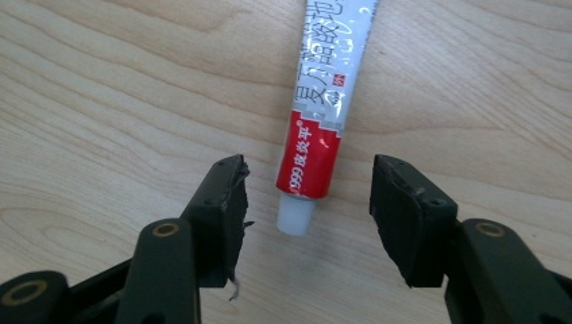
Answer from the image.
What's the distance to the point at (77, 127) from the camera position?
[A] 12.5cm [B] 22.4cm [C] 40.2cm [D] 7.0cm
A
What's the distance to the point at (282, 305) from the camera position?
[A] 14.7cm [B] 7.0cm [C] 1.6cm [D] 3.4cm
A
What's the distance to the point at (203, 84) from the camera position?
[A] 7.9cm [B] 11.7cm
B
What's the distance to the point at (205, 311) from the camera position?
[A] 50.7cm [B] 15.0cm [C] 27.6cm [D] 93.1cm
B
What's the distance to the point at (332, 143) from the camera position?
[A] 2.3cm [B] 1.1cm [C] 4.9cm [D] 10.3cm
D
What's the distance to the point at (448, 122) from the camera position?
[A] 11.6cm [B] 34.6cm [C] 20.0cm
A
